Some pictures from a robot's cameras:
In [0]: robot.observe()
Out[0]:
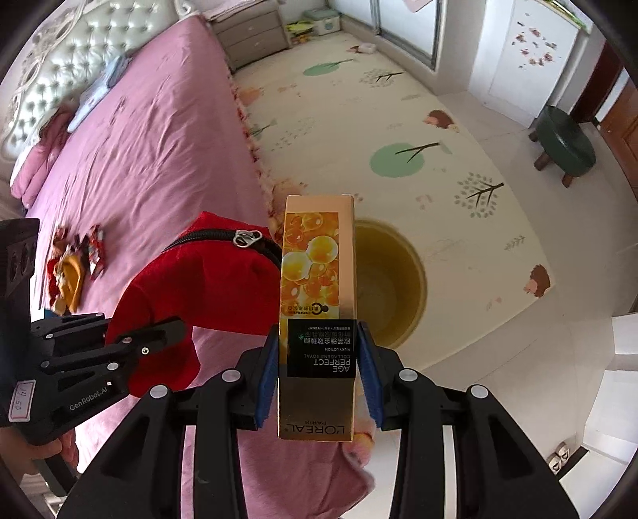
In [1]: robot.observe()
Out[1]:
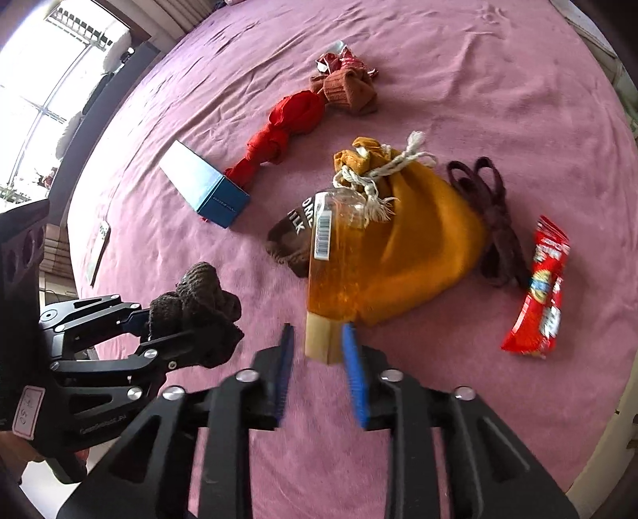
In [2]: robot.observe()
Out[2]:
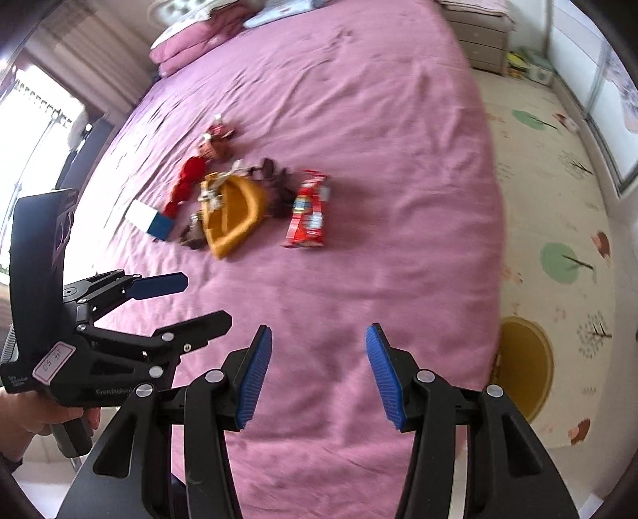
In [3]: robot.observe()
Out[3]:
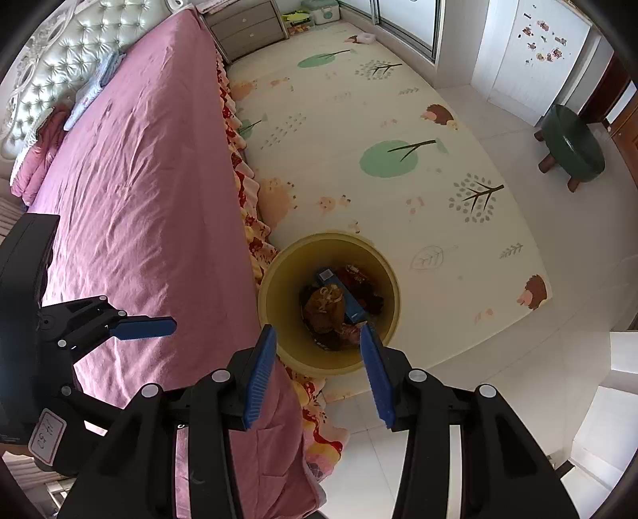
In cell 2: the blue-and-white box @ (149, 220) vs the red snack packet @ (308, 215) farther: The blue-and-white box
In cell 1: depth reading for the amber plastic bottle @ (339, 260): 6 inches
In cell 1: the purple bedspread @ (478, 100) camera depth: 7 inches
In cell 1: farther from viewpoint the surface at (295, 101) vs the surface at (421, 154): The surface at (295, 101)
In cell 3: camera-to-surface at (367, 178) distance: 30 inches
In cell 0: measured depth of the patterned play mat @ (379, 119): 33 inches
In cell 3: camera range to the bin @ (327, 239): 19 inches
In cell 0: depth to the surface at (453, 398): 3 inches
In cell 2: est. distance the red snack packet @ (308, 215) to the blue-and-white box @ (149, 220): 12 inches
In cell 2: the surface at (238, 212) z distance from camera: 13 inches
